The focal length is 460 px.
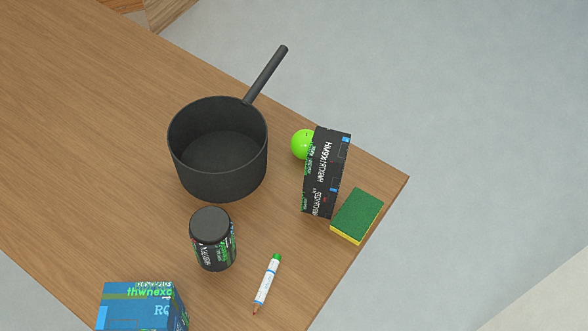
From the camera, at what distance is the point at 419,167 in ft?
6.418

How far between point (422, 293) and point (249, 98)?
1048 mm

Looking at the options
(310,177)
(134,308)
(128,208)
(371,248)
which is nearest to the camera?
(134,308)

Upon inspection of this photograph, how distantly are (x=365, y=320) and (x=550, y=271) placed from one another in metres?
0.729

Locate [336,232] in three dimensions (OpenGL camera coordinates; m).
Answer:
(0.085, -0.134, -0.929)

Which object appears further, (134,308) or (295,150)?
(295,150)

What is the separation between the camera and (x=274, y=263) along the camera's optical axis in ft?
2.867

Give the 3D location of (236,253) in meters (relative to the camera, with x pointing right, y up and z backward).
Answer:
(-0.111, -0.170, -0.893)

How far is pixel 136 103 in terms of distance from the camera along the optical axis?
1.110 meters

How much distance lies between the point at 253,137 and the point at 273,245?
0.865 feet

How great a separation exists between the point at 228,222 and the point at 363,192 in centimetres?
31.1

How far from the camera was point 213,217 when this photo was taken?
79.7cm

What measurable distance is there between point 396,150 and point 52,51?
53.35 inches

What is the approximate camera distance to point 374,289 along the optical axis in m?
1.642

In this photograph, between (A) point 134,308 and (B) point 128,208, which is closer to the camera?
(A) point 134,308

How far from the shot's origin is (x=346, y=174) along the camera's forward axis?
101.7 centimetres

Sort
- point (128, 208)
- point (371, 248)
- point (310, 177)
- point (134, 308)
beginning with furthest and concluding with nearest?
point (371, 248) → point (128, 208) → point (310, 177) → point (134, 308)

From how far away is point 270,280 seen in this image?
0.857 m

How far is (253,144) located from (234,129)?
0.191 feet

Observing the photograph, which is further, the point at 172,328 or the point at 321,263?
the point at 321,263

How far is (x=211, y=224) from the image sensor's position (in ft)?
2.591

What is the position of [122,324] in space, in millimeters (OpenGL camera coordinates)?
(-239, -221, -645)

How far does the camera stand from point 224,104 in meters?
0.996
